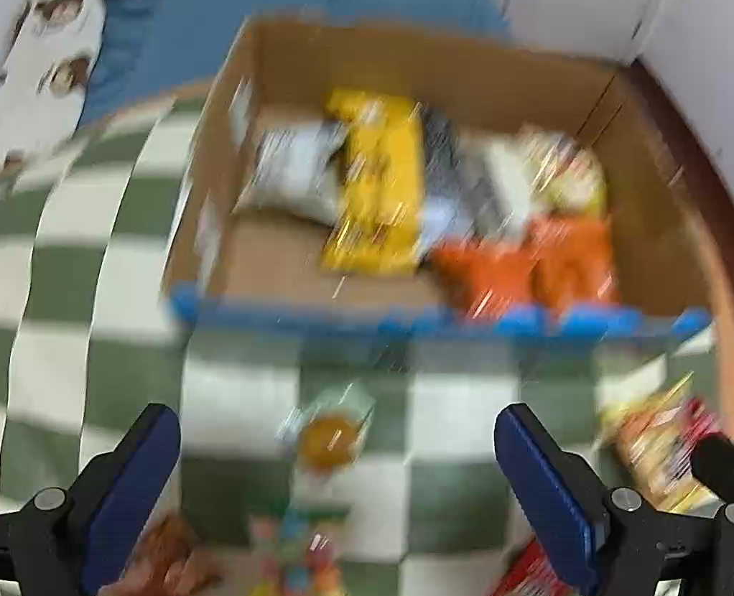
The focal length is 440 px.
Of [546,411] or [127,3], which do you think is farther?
[127,3]

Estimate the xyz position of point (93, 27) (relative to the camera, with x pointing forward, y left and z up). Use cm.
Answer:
(93.9, 79.9, 80.3)

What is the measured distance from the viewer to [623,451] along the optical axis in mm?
296

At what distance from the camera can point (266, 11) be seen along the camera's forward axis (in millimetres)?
1053

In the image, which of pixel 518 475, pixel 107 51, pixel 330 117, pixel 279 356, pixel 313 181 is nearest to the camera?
pixel 518 475

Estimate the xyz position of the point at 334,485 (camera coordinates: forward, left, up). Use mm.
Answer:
(275, 20, -125)

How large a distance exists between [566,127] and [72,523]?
465 millimetres

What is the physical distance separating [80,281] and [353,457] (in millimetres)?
243

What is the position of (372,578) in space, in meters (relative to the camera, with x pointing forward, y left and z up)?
(0.260, -0.007, -0.193)

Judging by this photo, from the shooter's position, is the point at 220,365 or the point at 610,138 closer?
the point at 220,365

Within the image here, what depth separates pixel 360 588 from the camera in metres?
0.258

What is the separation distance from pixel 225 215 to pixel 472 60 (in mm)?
239

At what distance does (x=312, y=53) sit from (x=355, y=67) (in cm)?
3.8

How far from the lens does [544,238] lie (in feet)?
1.071

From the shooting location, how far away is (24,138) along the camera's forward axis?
75.6cm

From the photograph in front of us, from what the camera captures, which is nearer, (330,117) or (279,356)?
(279,356)

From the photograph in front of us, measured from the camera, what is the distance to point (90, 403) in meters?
0.265

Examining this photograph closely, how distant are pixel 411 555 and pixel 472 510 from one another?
0.052 m

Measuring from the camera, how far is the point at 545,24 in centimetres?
166.5

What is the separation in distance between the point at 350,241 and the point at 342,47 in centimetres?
16.4

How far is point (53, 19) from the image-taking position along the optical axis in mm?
849

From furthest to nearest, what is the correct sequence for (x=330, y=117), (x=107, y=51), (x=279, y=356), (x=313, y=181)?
(x=107, y=51) → (x=330, y=117) → (x=313, y=181) → (x=279, y=356)

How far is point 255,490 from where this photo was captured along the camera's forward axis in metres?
0.267
